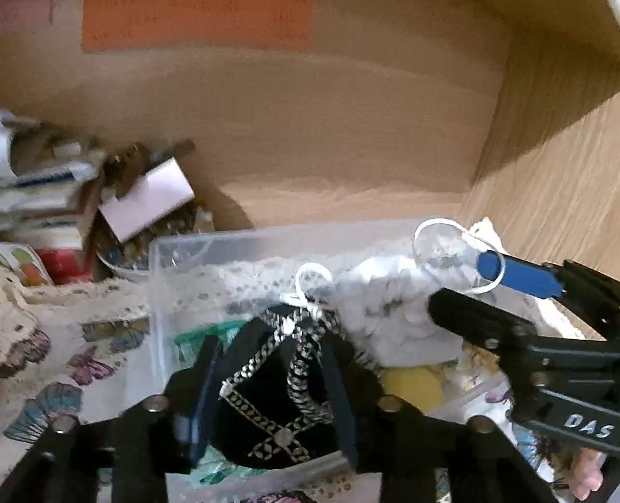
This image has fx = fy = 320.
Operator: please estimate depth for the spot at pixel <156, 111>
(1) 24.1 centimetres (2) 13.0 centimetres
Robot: (1)
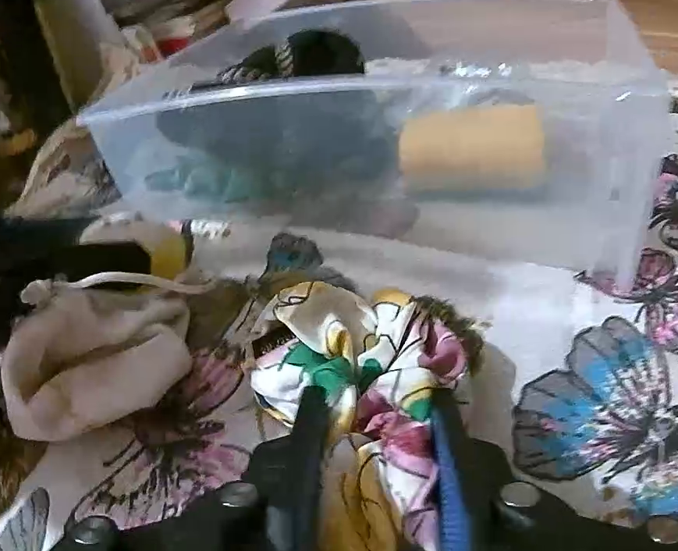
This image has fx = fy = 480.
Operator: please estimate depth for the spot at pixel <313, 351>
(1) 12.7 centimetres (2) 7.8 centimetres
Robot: (1)
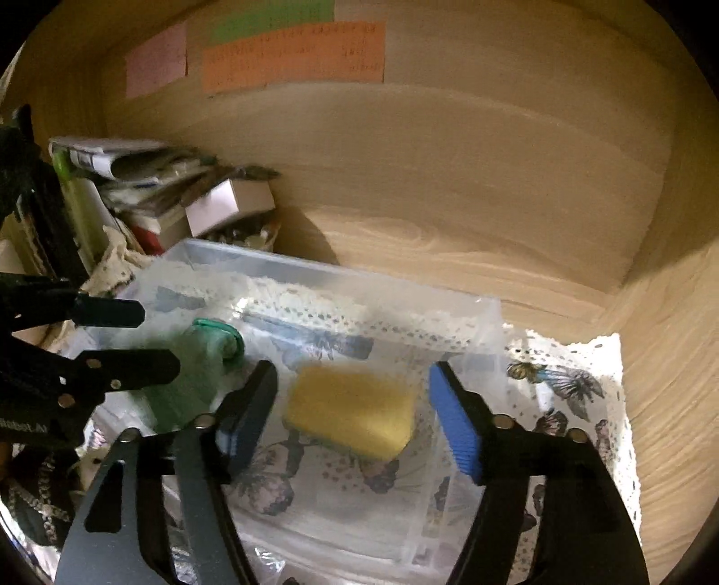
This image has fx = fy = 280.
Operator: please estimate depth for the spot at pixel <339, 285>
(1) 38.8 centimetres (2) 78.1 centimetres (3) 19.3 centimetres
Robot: (3)
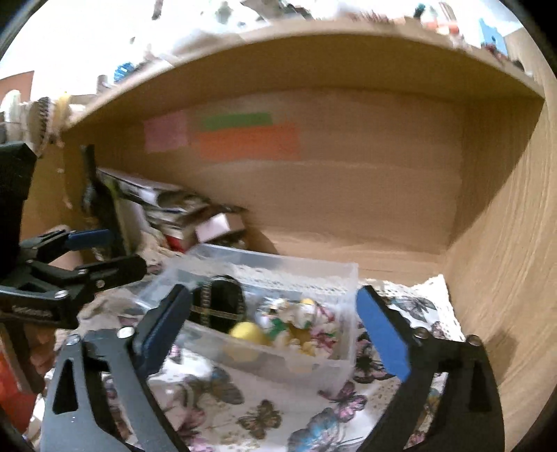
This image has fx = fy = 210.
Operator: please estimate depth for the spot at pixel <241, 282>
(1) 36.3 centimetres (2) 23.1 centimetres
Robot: (1)
